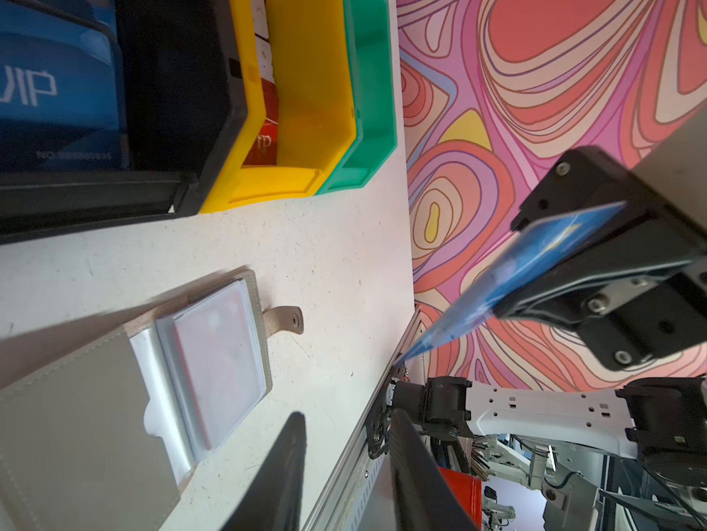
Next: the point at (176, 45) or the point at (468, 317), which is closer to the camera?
the point at (468, 317)
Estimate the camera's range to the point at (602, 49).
55.0 centimeters
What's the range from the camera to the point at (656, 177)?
14.8 centimeters
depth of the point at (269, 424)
26.4 centimeters
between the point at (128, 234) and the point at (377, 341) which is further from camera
the point at (377, 341)
